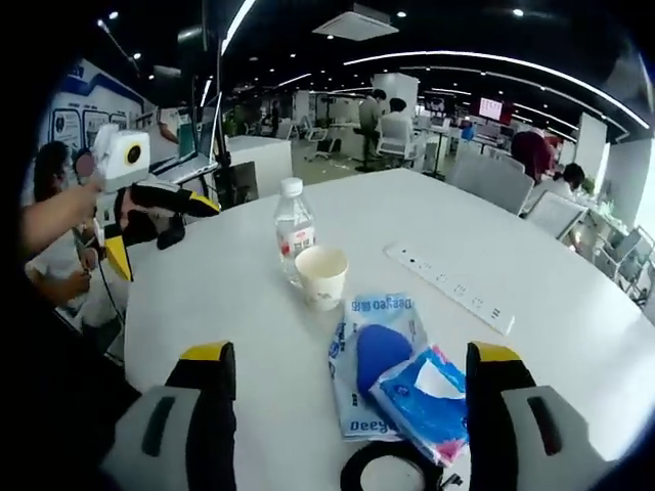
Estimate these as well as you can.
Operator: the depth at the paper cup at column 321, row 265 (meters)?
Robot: about 0.296m
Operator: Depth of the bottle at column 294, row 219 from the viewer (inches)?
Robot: about 11.9in
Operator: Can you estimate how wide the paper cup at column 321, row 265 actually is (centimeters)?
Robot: about 6.4cm
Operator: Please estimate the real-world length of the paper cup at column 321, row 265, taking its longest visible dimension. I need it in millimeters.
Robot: about 96mm
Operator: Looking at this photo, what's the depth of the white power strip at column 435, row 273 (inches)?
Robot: about 16.0in
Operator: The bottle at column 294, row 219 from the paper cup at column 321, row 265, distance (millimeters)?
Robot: about 77mm
